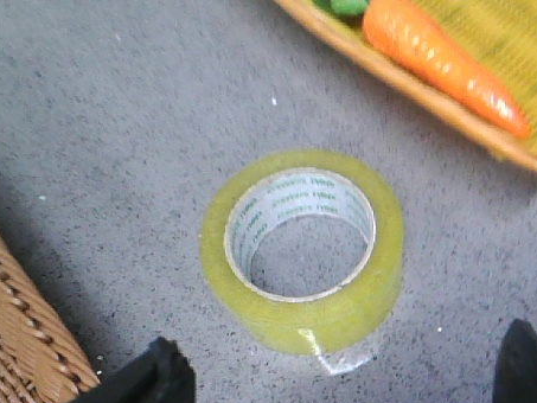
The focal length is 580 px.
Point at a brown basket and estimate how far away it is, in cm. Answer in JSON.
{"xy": [31, 366], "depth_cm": 30.7}
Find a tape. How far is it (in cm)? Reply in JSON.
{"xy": [287, 186], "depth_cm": 33.7}
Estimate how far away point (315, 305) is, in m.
0.291
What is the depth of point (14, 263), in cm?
29.3
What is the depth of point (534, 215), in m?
0.357
